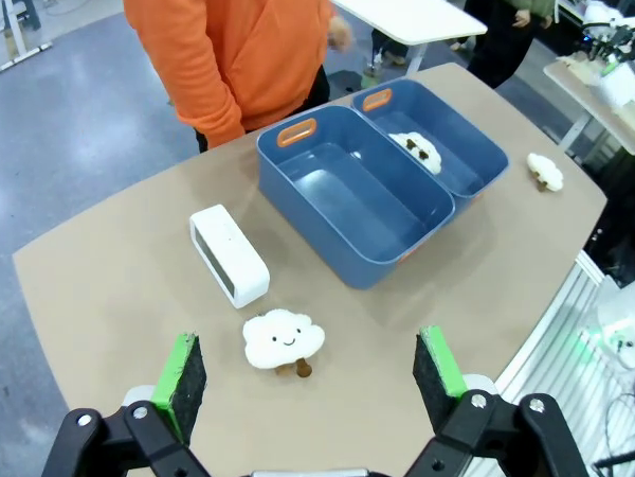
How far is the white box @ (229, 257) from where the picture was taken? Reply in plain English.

The camera is separated from the white box @ (229, 257) by 47.0 centimetres.

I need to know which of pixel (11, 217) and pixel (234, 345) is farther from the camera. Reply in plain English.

As for pixel (11, 217) and pixel (234, 345), the farther away is pixel (11, 217).

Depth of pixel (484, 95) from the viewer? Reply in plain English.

The image puts pixel (484, 95) at a depth of 94.7 centimetres.

